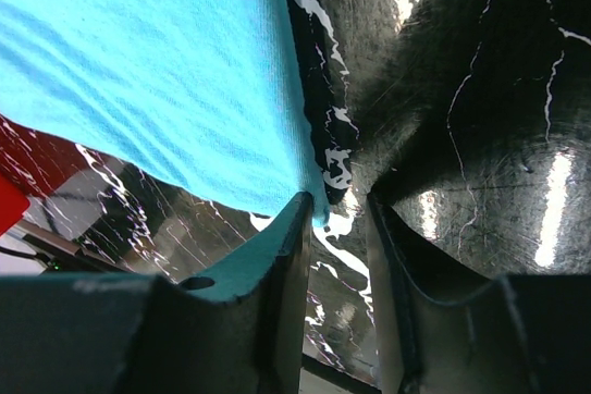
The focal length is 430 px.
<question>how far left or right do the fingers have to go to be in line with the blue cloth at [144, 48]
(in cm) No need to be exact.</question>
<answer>6cm left.</answer>
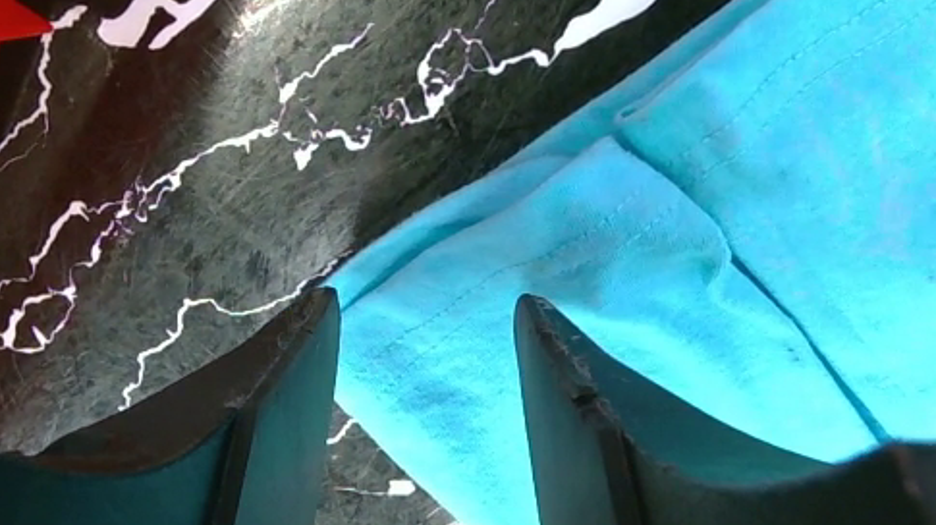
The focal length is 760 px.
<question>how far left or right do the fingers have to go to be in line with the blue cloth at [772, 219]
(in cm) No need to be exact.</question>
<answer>7cm right.</answer>
